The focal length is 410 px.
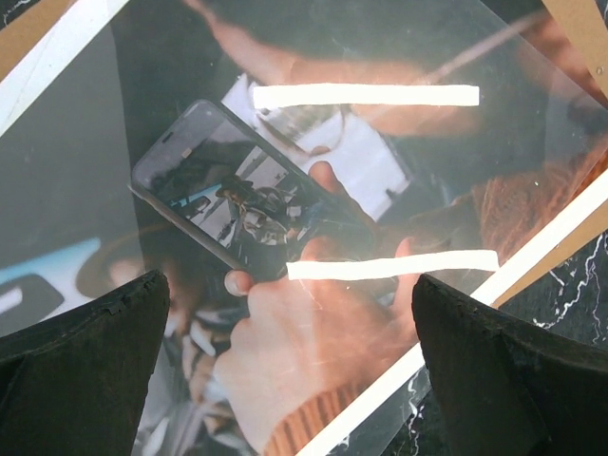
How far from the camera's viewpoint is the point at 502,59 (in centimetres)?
24.4

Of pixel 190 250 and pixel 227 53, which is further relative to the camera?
pixel 190 250

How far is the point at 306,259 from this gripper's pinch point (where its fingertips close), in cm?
10.5

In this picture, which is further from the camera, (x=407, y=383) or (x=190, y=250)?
(x=407, y=383)

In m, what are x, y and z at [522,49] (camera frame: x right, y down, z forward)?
(0.129, -0.105, 0.244)

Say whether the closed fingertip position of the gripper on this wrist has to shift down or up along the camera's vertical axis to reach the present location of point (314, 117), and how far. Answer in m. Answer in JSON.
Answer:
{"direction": "up", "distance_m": 0.083}

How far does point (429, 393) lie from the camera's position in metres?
0.295

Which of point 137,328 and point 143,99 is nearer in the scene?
point 137,328

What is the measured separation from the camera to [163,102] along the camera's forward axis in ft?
0.732

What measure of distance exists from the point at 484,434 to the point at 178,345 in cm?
20.3

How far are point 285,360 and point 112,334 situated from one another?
0.588 feet

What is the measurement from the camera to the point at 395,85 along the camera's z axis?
239 millimetres

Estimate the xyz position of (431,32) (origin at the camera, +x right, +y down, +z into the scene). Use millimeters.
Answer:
(73, -111, 236)

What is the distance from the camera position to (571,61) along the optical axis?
0.819ft

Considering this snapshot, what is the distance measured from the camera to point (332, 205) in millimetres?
250

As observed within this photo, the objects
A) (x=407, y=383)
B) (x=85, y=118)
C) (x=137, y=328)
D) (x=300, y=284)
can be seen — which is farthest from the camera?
(x=407, y=383)

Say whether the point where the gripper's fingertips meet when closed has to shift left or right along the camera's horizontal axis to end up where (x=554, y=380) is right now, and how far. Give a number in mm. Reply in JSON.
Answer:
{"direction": "right", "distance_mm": 47}

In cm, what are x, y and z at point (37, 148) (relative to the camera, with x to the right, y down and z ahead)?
(-14.5, -4.3, 21.9)

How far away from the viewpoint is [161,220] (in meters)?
0.237

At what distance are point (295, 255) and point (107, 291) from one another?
0.114 m

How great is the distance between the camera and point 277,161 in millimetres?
240

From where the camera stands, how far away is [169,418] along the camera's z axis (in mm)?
264

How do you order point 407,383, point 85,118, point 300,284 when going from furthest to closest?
point 407,383, point 300,284, point 85,118

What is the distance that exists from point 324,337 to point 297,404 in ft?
0.167

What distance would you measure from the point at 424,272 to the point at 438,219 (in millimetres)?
35

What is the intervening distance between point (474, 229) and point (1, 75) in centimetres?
28.5

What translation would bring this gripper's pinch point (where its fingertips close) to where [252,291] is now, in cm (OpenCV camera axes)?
(-2.7, 2.0, 10.5)
